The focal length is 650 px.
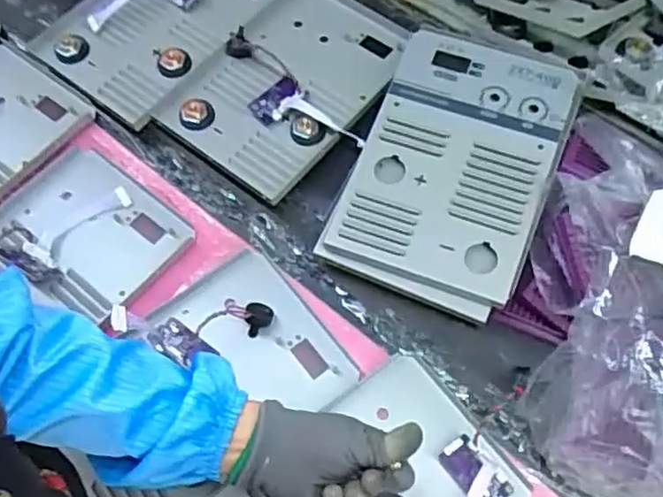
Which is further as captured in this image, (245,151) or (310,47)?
(310,47)

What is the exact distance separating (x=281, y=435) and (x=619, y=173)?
391 mm

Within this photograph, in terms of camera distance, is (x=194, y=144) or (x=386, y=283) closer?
(x=386, y=283)

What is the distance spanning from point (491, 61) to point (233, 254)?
0.333 metres

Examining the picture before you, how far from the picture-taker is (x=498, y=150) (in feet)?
2.109

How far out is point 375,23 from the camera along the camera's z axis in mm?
775

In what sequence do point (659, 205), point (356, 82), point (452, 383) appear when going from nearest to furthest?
1. point (659, 205)
2. point (452, 383)
3. point (356, 82)

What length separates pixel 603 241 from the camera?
536 mm

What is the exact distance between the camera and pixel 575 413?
21.16 inches

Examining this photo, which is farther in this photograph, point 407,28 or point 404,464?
point 407,28

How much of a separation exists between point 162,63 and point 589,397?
22.44 inches

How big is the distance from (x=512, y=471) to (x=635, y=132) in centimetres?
36.8

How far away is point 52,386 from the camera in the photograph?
17.05 inches

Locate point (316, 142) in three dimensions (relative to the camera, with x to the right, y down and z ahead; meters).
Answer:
(-0.016, -0.113, 0.705)

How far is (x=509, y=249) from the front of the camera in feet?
1.987

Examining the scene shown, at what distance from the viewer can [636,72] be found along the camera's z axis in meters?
0.637

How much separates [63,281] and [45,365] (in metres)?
0.259

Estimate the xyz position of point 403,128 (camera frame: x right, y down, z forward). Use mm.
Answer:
(73, -121, 665)

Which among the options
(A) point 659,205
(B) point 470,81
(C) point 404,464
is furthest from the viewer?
(B) point 470,81

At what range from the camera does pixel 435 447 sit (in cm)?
59.0

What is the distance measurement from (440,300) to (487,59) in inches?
10.20

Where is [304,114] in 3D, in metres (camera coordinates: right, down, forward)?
(-0.028, -0.144, 0.712)

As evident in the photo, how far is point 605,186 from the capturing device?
1.995 feet
